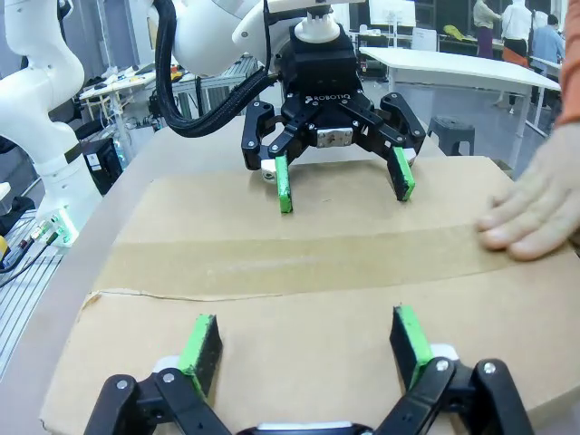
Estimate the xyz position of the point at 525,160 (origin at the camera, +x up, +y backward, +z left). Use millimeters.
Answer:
(574, -2326, -2052)

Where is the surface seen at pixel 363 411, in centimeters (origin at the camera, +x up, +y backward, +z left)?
(-8.0, -12.3, -3.1)

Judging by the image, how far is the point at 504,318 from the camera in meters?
0.148

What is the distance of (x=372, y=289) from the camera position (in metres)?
0.179

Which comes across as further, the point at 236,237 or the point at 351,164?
the point at 351,164

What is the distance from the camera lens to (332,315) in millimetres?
167

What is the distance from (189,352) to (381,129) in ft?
0.723

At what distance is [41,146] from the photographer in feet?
1.552

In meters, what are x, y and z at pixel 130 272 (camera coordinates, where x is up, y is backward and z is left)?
(-0.031, -0.203, 0.109)

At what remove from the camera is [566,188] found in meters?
0.169

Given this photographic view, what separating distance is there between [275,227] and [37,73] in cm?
58.3

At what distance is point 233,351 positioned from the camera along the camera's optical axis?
153 mm

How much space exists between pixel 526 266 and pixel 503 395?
0.458ft

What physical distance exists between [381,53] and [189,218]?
157.6 cm

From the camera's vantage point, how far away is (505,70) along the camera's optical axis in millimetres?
1313

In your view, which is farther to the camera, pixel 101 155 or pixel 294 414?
pixel 101 155

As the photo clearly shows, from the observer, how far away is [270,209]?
0.817ft

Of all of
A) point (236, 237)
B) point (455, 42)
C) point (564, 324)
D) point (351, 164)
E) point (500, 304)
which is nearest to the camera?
point (564, 324)

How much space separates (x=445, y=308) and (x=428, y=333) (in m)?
0.021

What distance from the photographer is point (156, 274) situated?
0.661ft

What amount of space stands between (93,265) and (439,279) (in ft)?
1.264

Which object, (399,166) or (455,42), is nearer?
(399,166)

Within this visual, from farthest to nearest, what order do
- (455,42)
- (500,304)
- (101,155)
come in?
(455,42)
(101,155)
(500,304)
